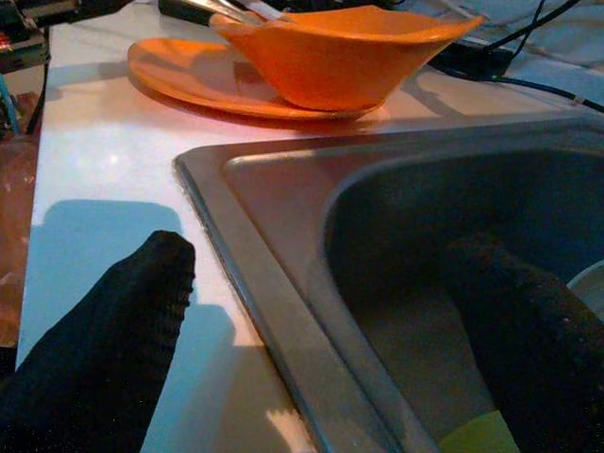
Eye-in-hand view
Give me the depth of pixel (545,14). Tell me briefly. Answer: The z-distance from the camera to pixel (545,14) is 46.6 cm.
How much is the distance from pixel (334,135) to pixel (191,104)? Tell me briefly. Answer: In the real scene, pixel (334,135) and pixel (191,104) are separated by 11.8 cm, point to point.
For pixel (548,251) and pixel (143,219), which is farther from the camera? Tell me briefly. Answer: From the camera's viewpoint, the farther of pixel (548,251) and pixel (143,219) is pixel (548,251).
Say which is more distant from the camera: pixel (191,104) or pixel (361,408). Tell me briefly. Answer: Between pixel (191,104) and pixel (361,408), the more distant from the lens is pixel (191,104).
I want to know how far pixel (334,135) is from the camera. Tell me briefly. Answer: The camera sees pixel (334,135) at a depth of 28.2 cm.
